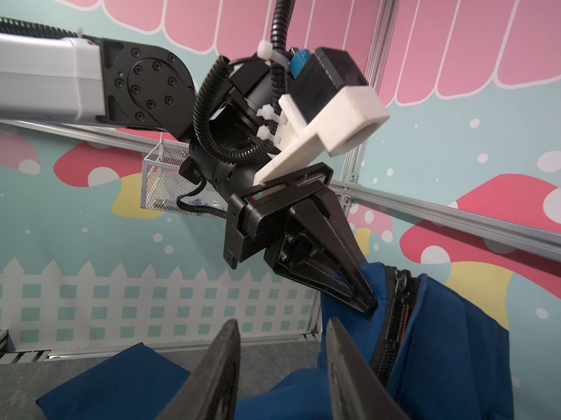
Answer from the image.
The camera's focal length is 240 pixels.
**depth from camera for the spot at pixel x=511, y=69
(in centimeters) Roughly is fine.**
The estimated depth of the spot at pixel x=511, y=69 from the camera is 37cm.

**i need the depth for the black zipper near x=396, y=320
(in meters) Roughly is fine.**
Seen from the camera, the black zipper near x=396, y=320 lies at a depth of 0.13m.

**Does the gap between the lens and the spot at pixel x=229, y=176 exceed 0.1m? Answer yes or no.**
Yes

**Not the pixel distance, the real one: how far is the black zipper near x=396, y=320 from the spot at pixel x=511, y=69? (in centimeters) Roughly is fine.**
The distance separating the black zipper near x=396, y=320 and the spot at pixel x=511, y=69 is roughly 47cm.

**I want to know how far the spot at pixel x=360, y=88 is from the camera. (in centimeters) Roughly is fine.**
The spot at pixel x=360, y=88 lies at roughly 12cm from the camera.

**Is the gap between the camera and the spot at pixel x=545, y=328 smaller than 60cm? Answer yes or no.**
Yes

